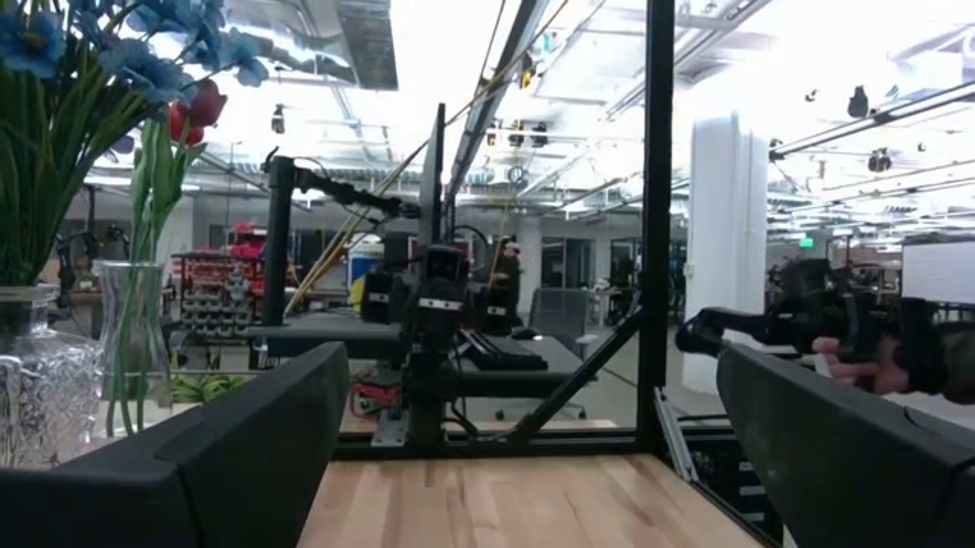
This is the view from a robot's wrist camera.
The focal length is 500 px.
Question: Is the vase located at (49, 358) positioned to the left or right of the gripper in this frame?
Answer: Left.

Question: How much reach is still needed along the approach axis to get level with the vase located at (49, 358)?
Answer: 0.135 m.

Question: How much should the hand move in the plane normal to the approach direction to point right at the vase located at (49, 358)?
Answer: Left by 0.249 m and down by 0.075 m.

